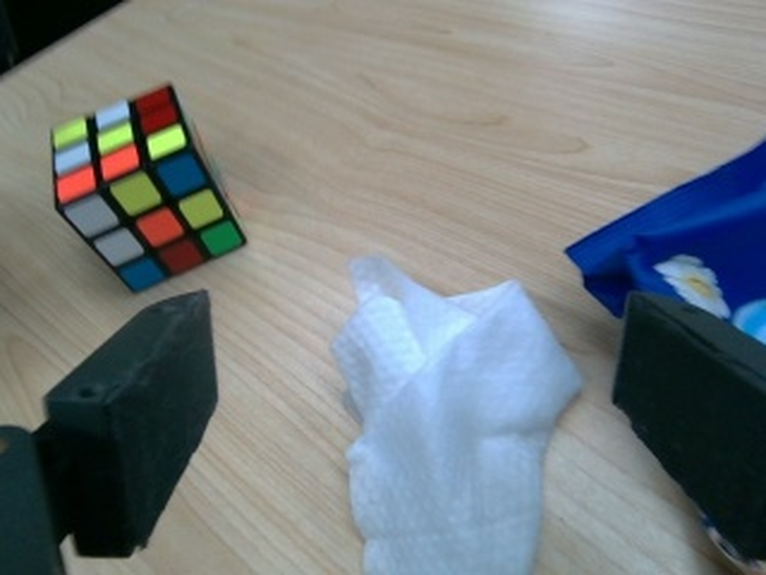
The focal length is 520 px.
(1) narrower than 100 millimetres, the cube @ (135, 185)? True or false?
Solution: true
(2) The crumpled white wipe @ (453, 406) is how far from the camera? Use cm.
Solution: It's about 14.8 centimetres away.
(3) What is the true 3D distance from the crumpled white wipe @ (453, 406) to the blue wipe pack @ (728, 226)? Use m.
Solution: Somewhere around 0.092 metres.
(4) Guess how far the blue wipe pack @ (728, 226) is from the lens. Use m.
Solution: Around 0.144 metres.
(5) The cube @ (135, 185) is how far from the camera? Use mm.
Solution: Approximately 196 millimetres.
